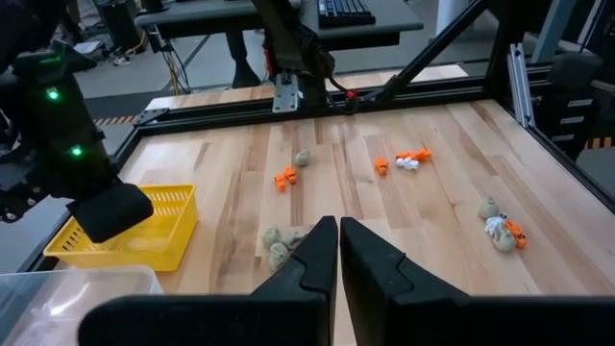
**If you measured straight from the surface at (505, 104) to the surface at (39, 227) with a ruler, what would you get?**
Approx. 853 mm.

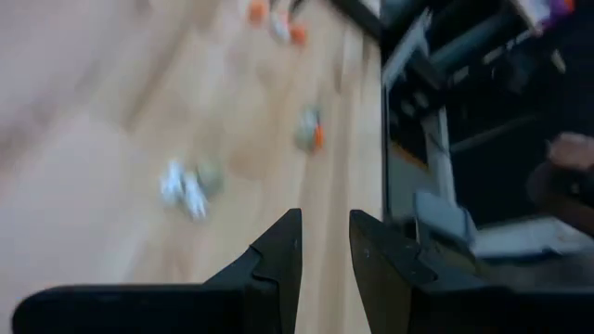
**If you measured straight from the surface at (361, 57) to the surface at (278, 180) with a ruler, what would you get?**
Approx. 349 mm.

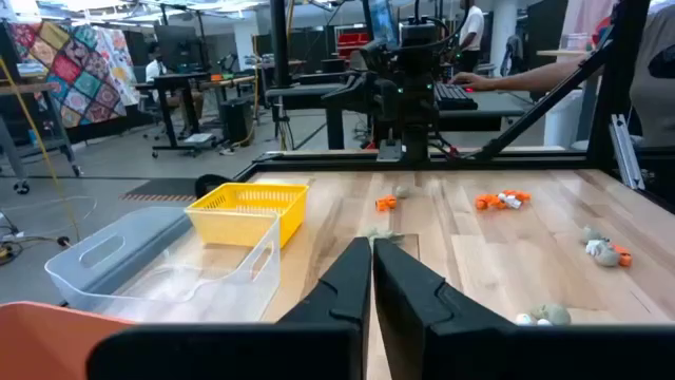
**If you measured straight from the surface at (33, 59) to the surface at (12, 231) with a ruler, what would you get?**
Approx. 3388 mm.

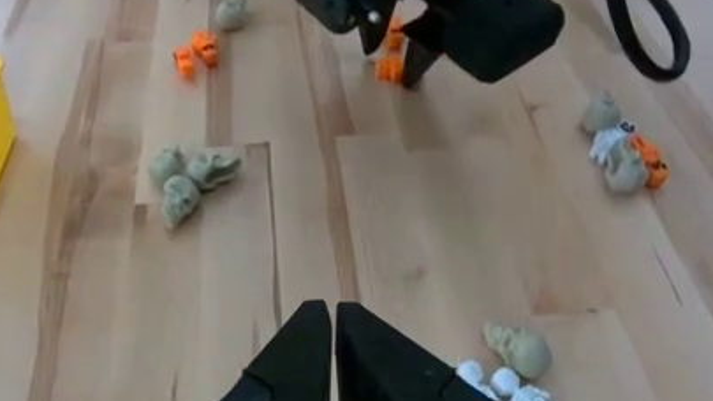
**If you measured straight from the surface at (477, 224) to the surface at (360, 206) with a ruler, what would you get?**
Approx. 69 mm.

